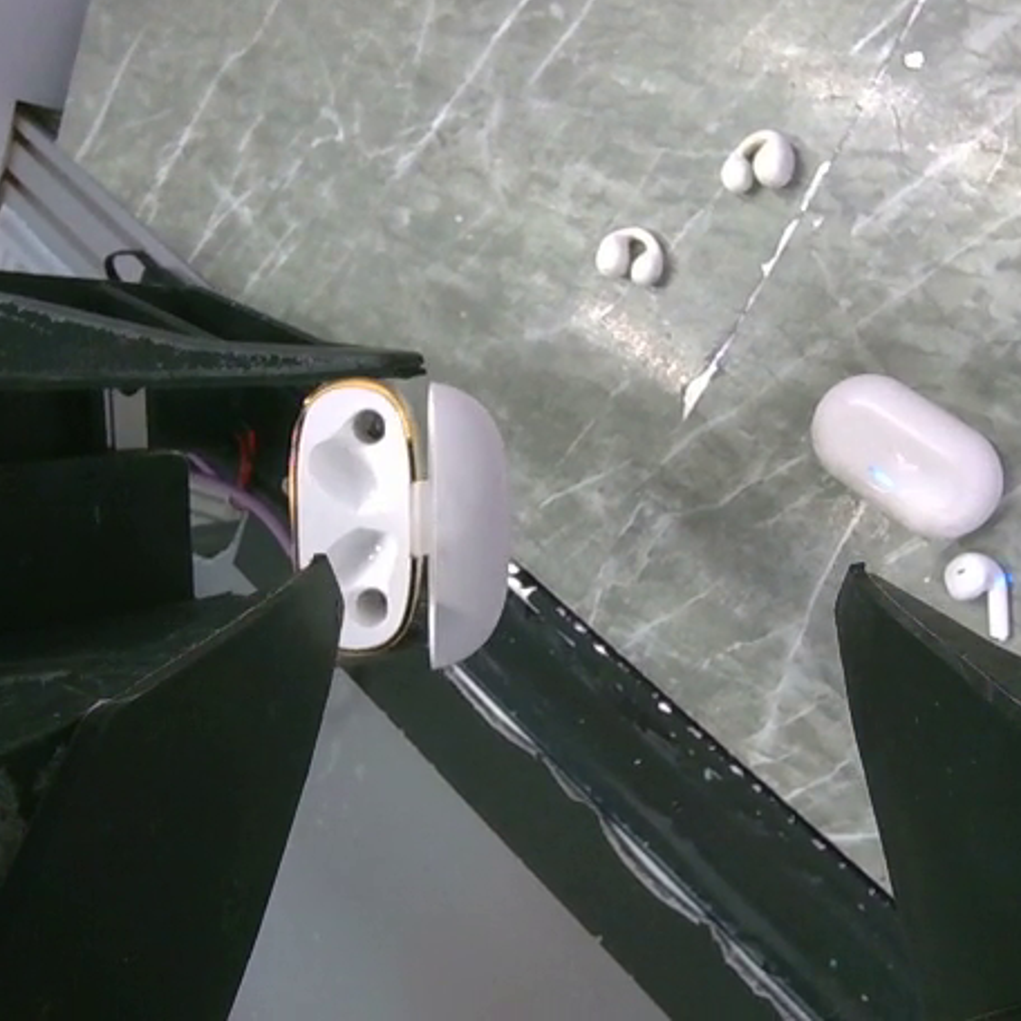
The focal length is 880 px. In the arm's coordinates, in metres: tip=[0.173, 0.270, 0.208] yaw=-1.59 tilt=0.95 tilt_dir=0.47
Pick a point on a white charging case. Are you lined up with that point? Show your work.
White charging case: pixel (881, 437)
Spot straight below the gripper: (891, 502)
Offset right in the picture ≈ -0.004 m
Offset up in the picture ≈ 0.021 m
Picture right, in the arm's axes = (cos(yaw), sin(yaw)) = (cos(-1.59), sin(-1.59)) = (-0.019, -1.000)
Picture up, in the arm's axes = (-sin(yaw), cos(yaw)) = (1.000, -0.019)
Move = offset right × picture right + offset up × picture up = -0.004 × (-0.019, -1.000) + 0.021 × (1.000, -0.019) = (0.021, 0.004) m
New position = tip + move = (0.173, 0.270) + (0.021, 0.004) = (0.194, 0.274) m
Length of the move = √(0.021² + 0.004²) = 0.021 m
Lined up (within 0.02 m)? 0.021 ≥ 0.02, so no
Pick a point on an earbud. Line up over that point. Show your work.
Earbud: pixel (970, 574)
Spot straight below the gripper: (891, 502)
Offset right in the picture ≈ 0.023 m
Offset up in the picture ≈ -0.024 m
Picture right, in the arm's axes = (cos(yaw), sin(yaw)) = (cos(-1.59), sin(-1.59)) = (-0.019, -1.000)
Picture up, in the arm's axes = (-sin(yaw), cos(yaw)) = (1.000, -0.019)
Move = offset right × picture right + offset up × picture up = 0.023 × (-0.019, -1.000) + (-0.024) × (1.000, -0.019) = (-0.024, -0.023) m
New position = tip + move = (0.173, 0.270) + (-0.024, -0.023) = (0.149, 0.247) m
Length of the move = √((-0.024)² + (-0.023)²) = 0.033 m
Lined up before the move (within 0.02 m)? 0.033 ≥ 0.02, so no
